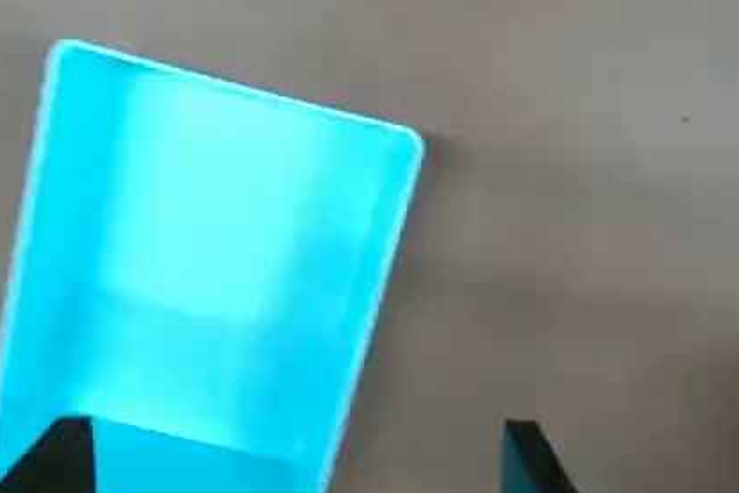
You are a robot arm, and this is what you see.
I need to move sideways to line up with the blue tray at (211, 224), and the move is 10.2 cm left.
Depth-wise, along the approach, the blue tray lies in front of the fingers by 40.6 cm.
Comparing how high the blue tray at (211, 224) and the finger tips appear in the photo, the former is higher.
